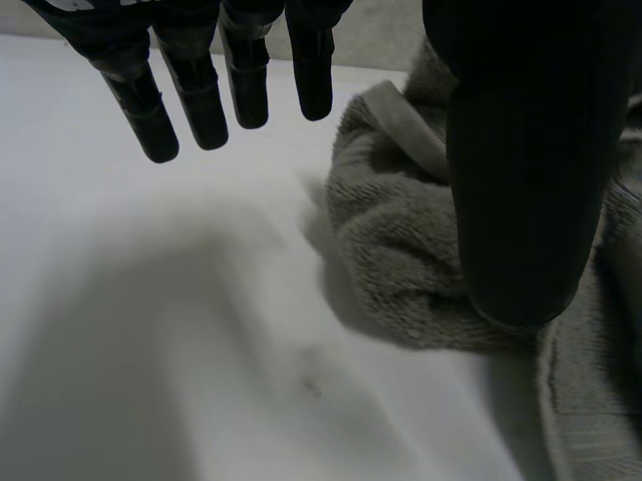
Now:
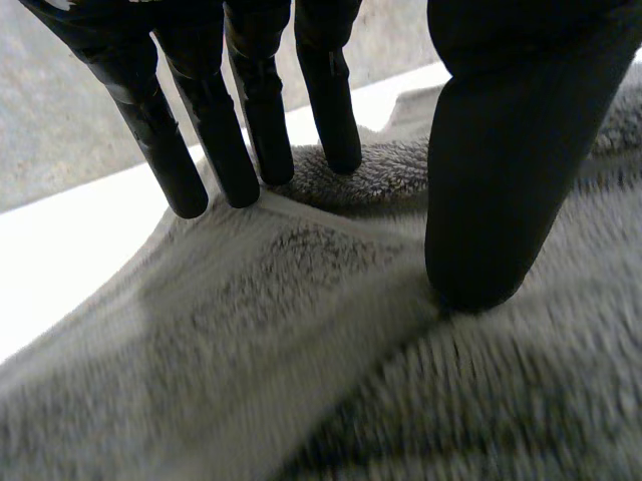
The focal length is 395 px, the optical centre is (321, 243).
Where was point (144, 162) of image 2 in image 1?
hidden
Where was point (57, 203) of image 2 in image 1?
[58, 52]
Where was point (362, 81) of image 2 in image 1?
[348, 60]
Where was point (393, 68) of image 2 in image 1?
[377, 62]
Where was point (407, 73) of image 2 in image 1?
[386, 71]
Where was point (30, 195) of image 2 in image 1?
[26, 31]
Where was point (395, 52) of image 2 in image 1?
[384, 50]
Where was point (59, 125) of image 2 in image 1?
out of view
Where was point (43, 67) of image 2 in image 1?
out of view
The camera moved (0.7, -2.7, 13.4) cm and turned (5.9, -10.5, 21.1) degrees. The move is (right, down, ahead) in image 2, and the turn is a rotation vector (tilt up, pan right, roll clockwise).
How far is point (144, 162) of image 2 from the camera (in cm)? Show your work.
Same point in image 1: hidden, so can't triangulate
Depth ~ 58.1 cm
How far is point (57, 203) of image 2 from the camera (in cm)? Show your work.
Same point in image 1: (58, 52)
Lens distortion: small
With the camera's turn undone = (58, 52) rotated by (-5.9, 10.5, -21.1) degrees = (121, 196)
Disparity in x = 121 - 57 = 64 px
Pixels from centre = 121 - 321 = -200 px
Depth = (focal length * move right - pixels from centre * move ahead) / disparity = (395 * 0.7 - (-200) * 13.4) / 64 = (276.5 - (-2680)) / 64 = 2956.5 / 64 = 46.2 cm
